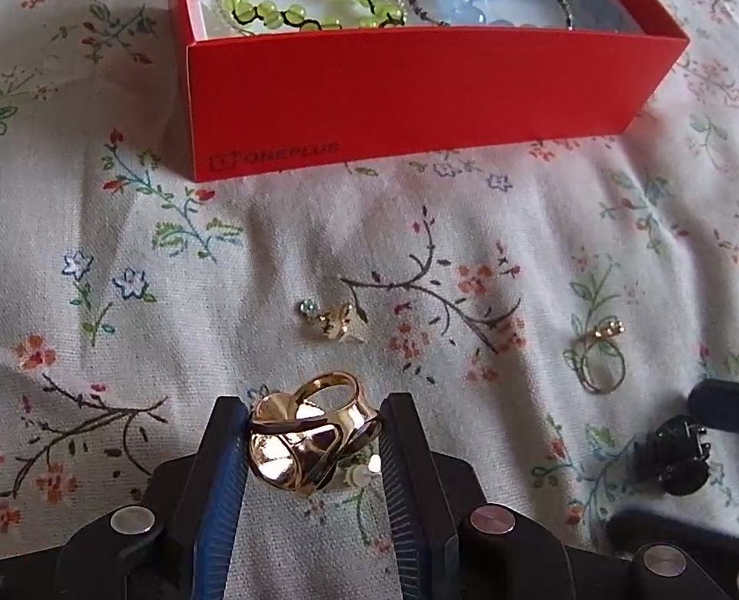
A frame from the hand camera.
Prompt: Please tell me the depth of point (473, 219) as seen from the camera. Measure in mm. Roughly is fine. Number only.
Response: 178

Prompt: Camera distance of point (447, 87)? Measure in mm. Roughly is fine. Number only.
Response: 163

Prompt: Roughly how far is point (473, 219) from point (108, 65) in the actual scene? Measure in mm. Roughly is fine. Number only.
Response: 140

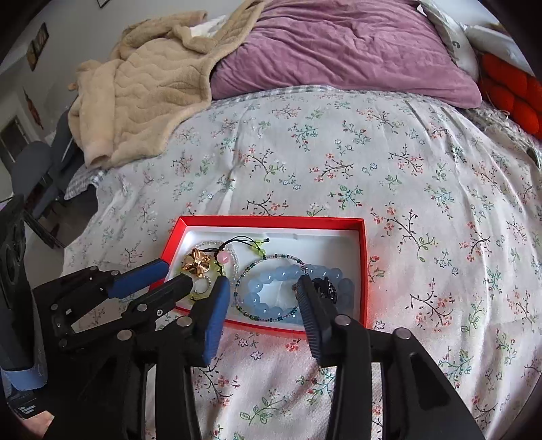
Prompt: Please tell me the depth of point (333, 98) as seen from the camera. Measure in mm. Roughly is fine. Number only.
Response: 330

Prompt: Camera distance of point (354, 212)? Measure in mm. Roughly is fine. Number only.
Response: 220

Prompt: Roughly how far is point (354, 212) from point (416, 279) in the actual scene? Measure in mm. Roughly is fine. Number only.
Response: 102

